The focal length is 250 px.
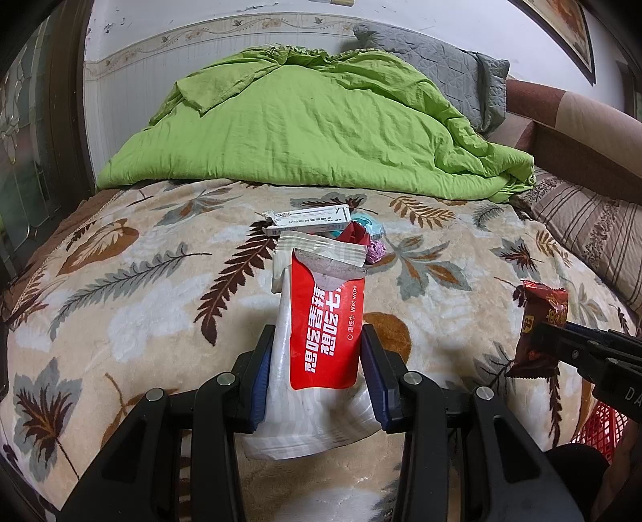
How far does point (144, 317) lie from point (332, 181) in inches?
17.15

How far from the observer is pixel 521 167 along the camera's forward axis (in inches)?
19.66

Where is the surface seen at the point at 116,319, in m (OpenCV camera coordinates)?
(-0.208, 0.053, 0.185)

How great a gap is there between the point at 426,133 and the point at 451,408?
0.74 m

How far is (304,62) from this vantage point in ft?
1.96

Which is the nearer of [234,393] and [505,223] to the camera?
[234,393]

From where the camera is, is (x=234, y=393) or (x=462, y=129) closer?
(x=234, y=393)

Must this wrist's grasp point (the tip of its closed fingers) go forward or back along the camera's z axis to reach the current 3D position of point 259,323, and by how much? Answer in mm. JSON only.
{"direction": "forward", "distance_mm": 81}

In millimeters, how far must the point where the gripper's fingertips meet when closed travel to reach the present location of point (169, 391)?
124

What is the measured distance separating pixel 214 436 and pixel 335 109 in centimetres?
68.0

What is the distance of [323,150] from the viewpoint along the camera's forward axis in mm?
514

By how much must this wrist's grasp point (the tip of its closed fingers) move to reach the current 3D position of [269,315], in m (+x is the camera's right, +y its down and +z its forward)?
(-0.046, 0.009, 0.091)

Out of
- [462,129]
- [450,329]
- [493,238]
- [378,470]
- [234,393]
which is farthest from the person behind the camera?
[462,129]

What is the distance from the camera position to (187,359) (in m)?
0.17

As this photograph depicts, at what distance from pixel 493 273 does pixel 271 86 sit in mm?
642

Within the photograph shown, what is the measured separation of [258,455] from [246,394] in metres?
0.03

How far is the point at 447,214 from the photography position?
41.5 cm

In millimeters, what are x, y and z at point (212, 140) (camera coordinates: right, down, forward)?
(-240, -286, 466)

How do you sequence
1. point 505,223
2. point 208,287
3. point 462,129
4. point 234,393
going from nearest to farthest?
point 234,393
point 208,287
point 505,223
point 462,129

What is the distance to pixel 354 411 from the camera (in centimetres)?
10.0

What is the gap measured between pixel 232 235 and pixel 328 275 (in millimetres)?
240

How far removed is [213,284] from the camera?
24.3cm

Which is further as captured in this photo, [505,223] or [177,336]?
[505,223]

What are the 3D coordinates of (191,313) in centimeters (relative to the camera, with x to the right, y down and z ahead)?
(-11.9, 4.3, 20.6)

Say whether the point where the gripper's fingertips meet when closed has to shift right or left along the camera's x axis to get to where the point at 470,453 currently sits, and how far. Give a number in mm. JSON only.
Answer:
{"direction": "right", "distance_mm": 45}

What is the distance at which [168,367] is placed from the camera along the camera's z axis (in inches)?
6.18

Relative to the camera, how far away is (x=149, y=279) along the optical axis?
0.24 meters
